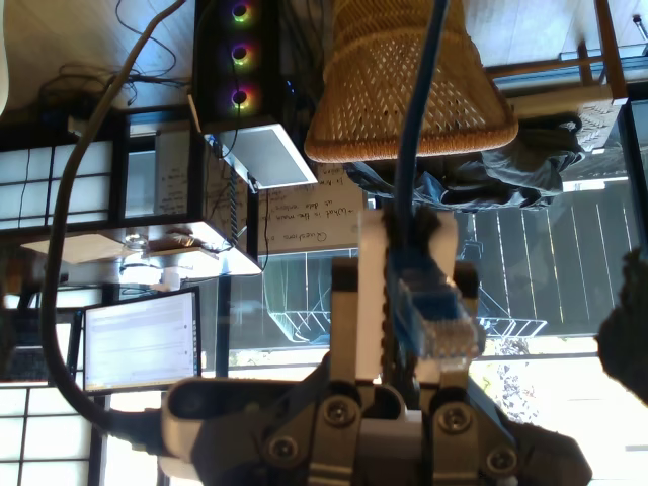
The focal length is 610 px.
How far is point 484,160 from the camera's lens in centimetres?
194.2

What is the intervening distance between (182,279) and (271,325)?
0.905 meters

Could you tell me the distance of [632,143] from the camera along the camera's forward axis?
2.594 m

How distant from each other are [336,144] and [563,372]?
2.168 meters

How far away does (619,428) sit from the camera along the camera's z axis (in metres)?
2.962

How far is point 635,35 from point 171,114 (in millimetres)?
1865

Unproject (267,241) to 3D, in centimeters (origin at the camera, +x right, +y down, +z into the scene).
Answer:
(-22.5, -2.4, 257.5)

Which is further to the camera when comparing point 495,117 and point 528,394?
point 528,394

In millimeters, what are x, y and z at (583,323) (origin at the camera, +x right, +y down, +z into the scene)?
(1312, 382, 3109)

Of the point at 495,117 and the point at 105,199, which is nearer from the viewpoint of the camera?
the point at 495,117

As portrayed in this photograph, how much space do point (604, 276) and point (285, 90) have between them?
6.723 ft

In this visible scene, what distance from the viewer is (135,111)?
2686 millimetres

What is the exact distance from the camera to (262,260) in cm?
259.1

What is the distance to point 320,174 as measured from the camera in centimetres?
257.6

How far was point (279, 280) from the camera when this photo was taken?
3103 millimetres

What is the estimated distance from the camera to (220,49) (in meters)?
1.863

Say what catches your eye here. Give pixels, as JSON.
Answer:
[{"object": "cable", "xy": [419, 101]}]

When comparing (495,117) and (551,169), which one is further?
(551,169)
